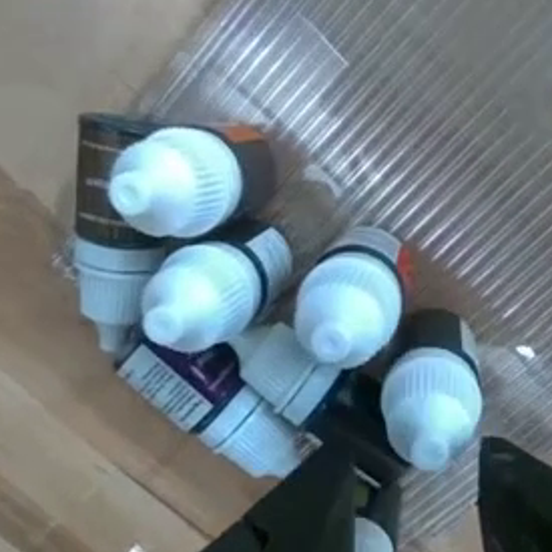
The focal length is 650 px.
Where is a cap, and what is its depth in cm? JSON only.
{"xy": [432, 396], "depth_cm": 10.8}
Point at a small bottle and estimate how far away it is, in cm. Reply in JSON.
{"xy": [221, 278], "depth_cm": 11.0}
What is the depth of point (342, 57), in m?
0.129
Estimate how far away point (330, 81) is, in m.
0.131
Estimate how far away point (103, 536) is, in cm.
17.7
